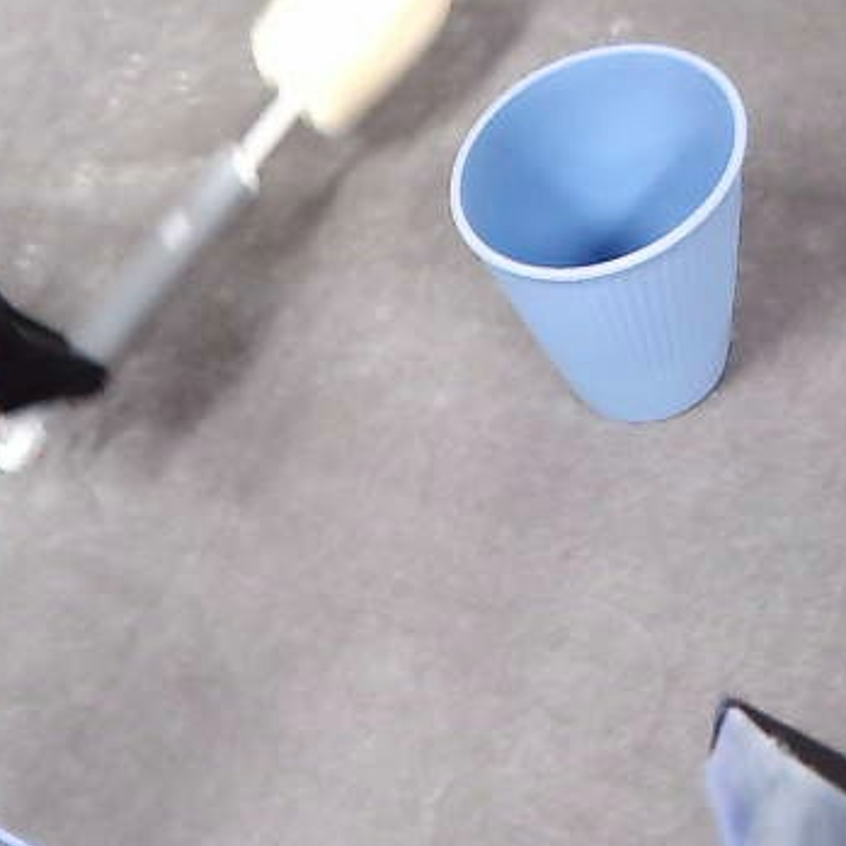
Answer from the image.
From the end effector fingertips to the grey handle it is 38.1 centimetres.
Using the gripper's own axes, the move from the fingertips to the cup is 8.6 centimetres right, 4.6 centimetres up and 25.6 centimetres forward.
